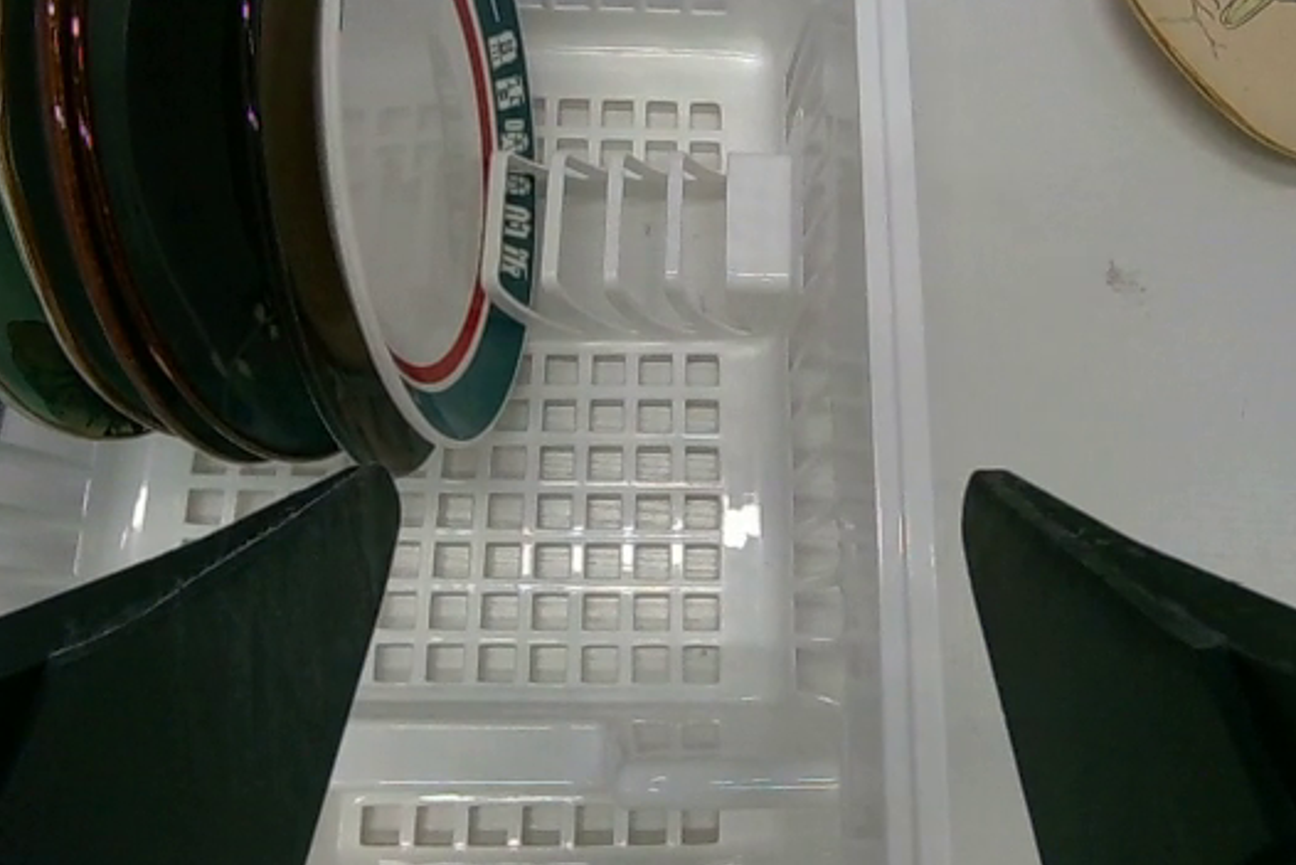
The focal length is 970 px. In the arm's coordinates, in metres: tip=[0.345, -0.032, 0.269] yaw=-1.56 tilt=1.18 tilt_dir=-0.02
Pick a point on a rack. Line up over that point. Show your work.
Rack: pixel (885, 264)
Spot straight below the gripper: (654, 599)
Gap right in the picture: about 0.062 m
Gap up in the picture: about 0.084 m
Picture right, in the arm's axes = (cos(yaw), sin(yaw)) = (cos(-1.56), sin(-1.56)) = (0.011, -1.000)
Picture up, in the arm's axes = (-sin(yaw), cos(yaw)) = (1.000, 0.011)
Move = gap right * picture right + gap up * picture up = 0.062 * (0.011, -1.000) + 0.084 * (1.000, 0.011) = (0.085, -0.061) m
Goal = tip + move = (0.345, -0.032) + (0.085, -0.061) = (0.430, -0.093) m
Distance to move = sqrt(0.085^2 + (-0.061)^2) = 0.105 m
Lined up before moving (within 0.02 m)? 0.105 >= 0.02, so no
